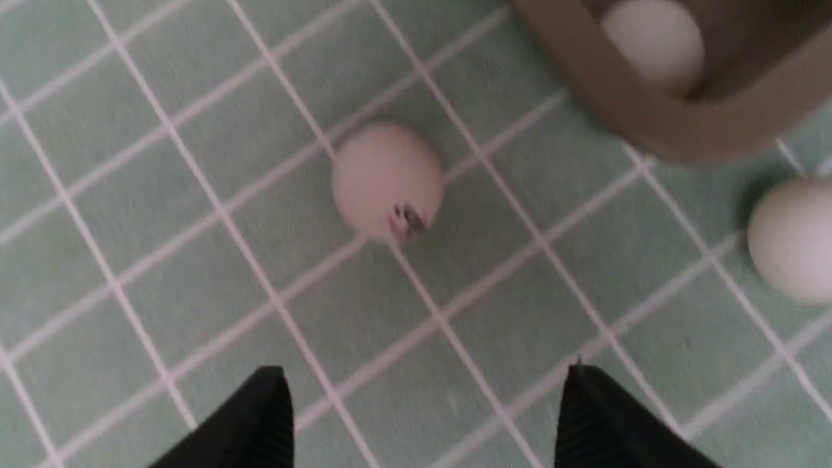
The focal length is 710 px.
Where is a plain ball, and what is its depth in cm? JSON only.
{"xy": [814, 237], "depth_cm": 23.1}
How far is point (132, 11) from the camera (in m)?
0.293
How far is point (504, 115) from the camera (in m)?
0.278
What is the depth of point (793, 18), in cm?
27.7
